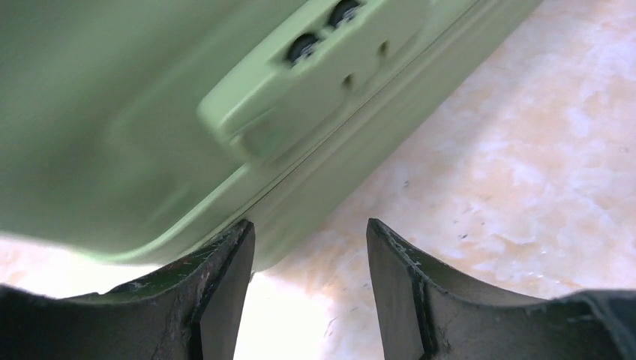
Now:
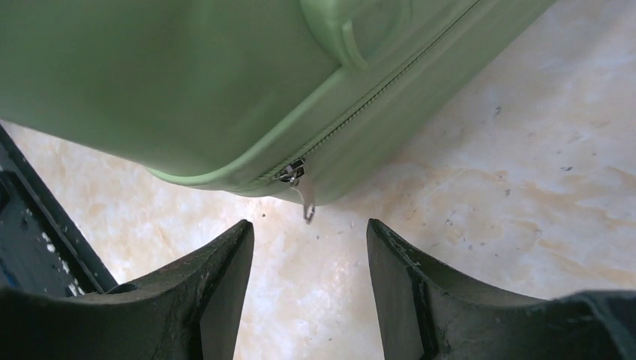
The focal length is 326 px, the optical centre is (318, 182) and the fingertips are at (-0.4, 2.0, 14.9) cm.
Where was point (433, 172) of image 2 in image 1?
[353, 238]
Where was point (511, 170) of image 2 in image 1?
[418, 237]
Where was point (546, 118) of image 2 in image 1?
[444, 192]
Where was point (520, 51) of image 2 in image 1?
[421, 134]
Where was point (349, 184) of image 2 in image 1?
[284, 247]
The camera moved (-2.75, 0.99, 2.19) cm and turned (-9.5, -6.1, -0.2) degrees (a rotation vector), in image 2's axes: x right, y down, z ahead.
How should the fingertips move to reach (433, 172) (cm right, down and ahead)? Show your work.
Same point in image 1: (353, 238)
Lens distortion: small
Without the rotation = (353, 238) rotated by (9.5, 6.1, 0.2) degrees = (388, 184)
Disparity in x = 388 - 433 = -45 px
Pixels from centre = 388 - 318 = 70 px
Depth = (focal length * move right - pixels from centre * move ahead) / disparity = (326 * (-2.75) - 70 * 2.19) / (-45) = (-896.5 - 153.3) / (-45) = -1049.8 / (-45) = 23.3 cm
Right of the camera = (x - centre x) * depth / focal length = (433 - 318) * 23.3 / 326 = 8.2 cm
Down from the camera = (y - centre y) * depth / focal length = (172 - 182) * 23.3 / 326 = -0.7 cm
From the fingertips = (right, down, depth) - fingertips = (8.2, -0.7, 23.3) - (-0.4, 2.0, 14.9) = (8.6, -2.7, 8.4) cm
Between the fingers? no
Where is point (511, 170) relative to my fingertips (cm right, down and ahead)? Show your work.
Same point in image 1: (418, 237)
Lens distortion: small
Without the rotation = (418, 237) rotated by (9.5, 6.1, 0.2) degrees = (456, 184)
Disparity in x = 456 - 511 = -55 px
Pixels from centre = 456 - 318 = 138 px
Depth = (focal length * move right - pixels from centre * move ahead) / disparity = (326 * (-2.75) - 138 * 2.19) / (-55) = (-896.5 - 302.22) / (-55) = -1198.72 / (-55) = 21.8 cm
Right of the camera ≈ 13.1 cm
Down from the camera ≈ -0.8 cm
From the fingertips = (right, down, depth) - fingertips = (13.1, -0.8, 21.8) - (-0.4, 2.0, 14.9) = (13.5, -2.8, 6.9) cm
Between the fingers? no
